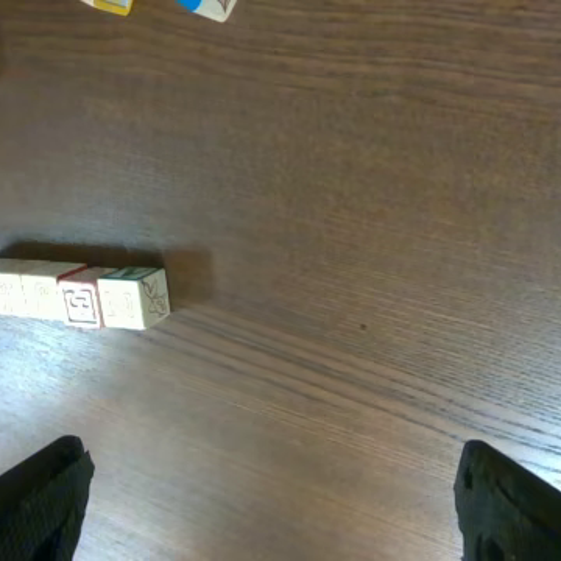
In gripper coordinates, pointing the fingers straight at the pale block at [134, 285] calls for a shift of 78 millimeters left and 52 millimeters down.
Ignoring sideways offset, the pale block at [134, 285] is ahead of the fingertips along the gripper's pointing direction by 188 millimeters.
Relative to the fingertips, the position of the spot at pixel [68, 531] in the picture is lower.
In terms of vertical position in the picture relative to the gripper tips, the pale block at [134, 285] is further up.
